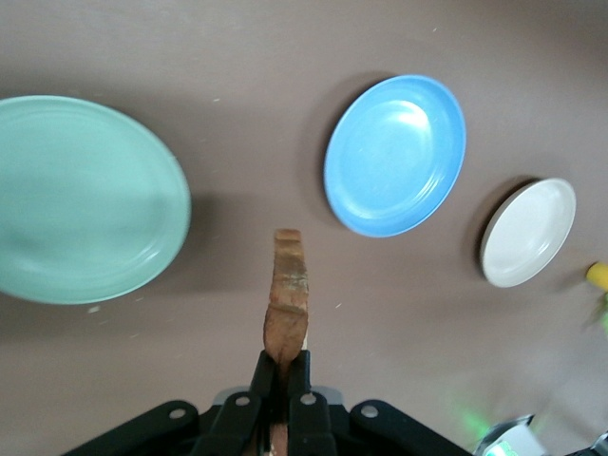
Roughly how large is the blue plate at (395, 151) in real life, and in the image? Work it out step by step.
Physical size ≈ 20.1 cm
Edges: (356, 232), (433, 79)
Size in pixels = sqrt((433 - 356)^2 + (232 - 79)^2) = 171 px
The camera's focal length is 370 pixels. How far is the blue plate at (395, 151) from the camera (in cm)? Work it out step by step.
Distance = focal length * physical size / size in pixels = 370 * 20.1 / 171 = 43.5 cm
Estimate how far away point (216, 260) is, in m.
0.436
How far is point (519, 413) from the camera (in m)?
0.983
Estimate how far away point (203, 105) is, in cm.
35.9
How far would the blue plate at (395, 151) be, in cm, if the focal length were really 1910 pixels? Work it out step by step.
Distance = focal length * physical size / size in pixels = 1910 * 20.1 / 171 = 224.5 cm
